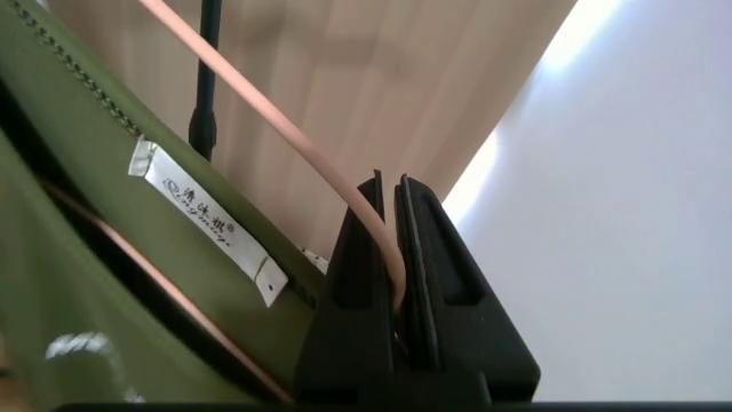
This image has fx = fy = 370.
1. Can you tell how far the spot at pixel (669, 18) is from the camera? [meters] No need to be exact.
0.62
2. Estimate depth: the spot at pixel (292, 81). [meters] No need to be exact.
0.79
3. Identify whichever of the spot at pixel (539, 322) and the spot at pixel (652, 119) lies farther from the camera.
spot at pixel (539, 322)
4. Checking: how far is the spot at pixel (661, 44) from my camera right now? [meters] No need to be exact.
0.63
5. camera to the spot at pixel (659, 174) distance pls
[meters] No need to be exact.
0.65
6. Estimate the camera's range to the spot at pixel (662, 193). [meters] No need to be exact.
0.64
